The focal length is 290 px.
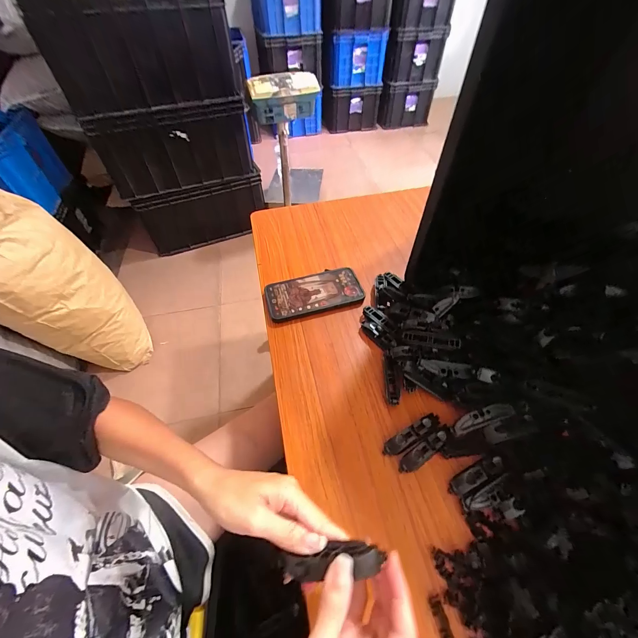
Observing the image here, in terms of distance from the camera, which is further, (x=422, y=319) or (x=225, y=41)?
(x=225, y=41)

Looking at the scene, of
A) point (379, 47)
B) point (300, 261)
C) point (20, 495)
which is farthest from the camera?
point (379, 47)

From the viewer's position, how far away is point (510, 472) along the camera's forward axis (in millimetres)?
316

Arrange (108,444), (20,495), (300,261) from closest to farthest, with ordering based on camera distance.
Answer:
(20,495) < (108,444) < (300,261)

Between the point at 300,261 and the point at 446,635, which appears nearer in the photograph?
the point at 446,635

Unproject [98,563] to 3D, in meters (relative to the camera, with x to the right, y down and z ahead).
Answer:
(-0.267, 0.296, 0.353)

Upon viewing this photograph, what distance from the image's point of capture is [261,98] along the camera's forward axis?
1.102 metres

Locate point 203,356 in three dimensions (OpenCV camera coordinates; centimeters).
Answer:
(-45.5, 14.8, 115.1)

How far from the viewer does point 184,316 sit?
133.8cm

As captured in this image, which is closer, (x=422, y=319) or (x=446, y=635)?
(x=446, y=635)

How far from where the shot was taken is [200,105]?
1202mm

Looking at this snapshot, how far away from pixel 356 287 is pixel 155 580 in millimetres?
500

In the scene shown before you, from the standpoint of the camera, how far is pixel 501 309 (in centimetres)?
41.0

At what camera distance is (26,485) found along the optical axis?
0.241 metres

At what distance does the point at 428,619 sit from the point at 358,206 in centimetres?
66.0

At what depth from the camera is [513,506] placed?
299 mm

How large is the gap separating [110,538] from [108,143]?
1.453m

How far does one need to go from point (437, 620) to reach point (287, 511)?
0.176 metres

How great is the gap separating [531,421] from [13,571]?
47.0cm

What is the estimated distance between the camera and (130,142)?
1.177 m

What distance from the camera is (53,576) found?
21.5cm

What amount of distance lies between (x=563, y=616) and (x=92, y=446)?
454 millimetres

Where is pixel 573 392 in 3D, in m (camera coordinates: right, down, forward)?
(0.314, 0.090, 0.358)
